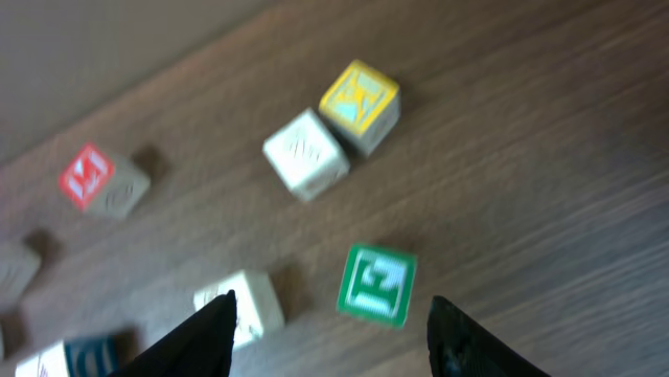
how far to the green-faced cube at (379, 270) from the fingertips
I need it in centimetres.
The gap is 5.8 cm.
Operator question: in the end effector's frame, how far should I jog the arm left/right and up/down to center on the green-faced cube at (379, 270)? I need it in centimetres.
The gripper should go 2.1 cm to the right and 2.3 cm down.
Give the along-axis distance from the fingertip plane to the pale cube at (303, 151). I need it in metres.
Around 0.094 m to go.
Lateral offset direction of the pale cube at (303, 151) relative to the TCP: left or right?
That's left.
